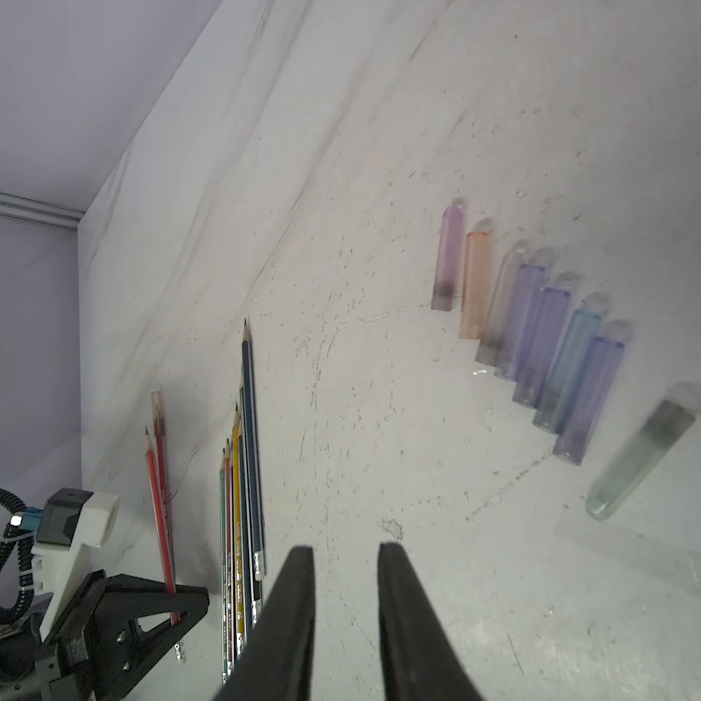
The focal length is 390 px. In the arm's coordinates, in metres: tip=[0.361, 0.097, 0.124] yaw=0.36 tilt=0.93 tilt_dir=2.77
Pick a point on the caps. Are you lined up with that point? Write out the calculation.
Caps: pixel (543, 339)
Spot straight below the gripper: (518, 486)
Offset right in the image ~ 0.014 m
Offset up in the image ~ 0.060 m
Image right, in the arm's axes = (cos(yaw), sin(yaw)) = (cos(0.36), sin(0.36)) = (0.936, 0.352)
Image up, in the arm's axes = (-sin(yaw), cos(yaw)) = (-0.352, 0.936)
Move = offset right * image right + offset up * image up = 0.014 * (0.936, 0.352) + 0.060 * (-0.352, 0.936) = (-0.008, 0.061) m
Target = tip + move = (0.361, 0.097) + (-0.008, 0.061) = (0.353, 0.158) m
Distance to move = sqrt((-0.008)**2 + 0.061**2) = 0.062 m
Lined up (within 0.02 m)? 0.062 >= 0.02, so no
